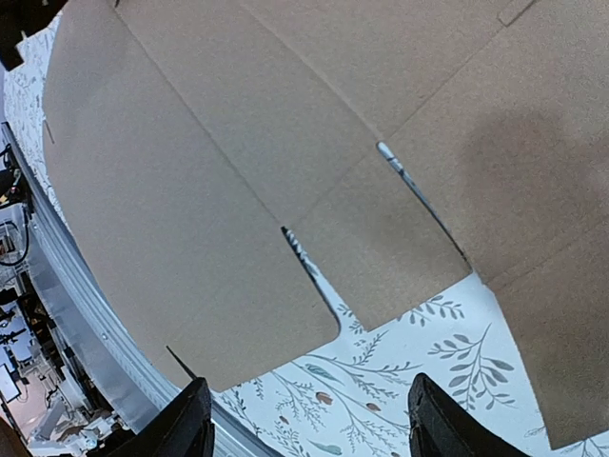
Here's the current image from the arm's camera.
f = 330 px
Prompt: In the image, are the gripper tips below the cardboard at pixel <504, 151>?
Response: yes

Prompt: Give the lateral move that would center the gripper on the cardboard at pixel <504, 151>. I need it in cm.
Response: right by 6.4 centimetres

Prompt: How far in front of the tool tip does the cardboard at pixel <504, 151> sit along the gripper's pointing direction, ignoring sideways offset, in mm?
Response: 29 millimetres

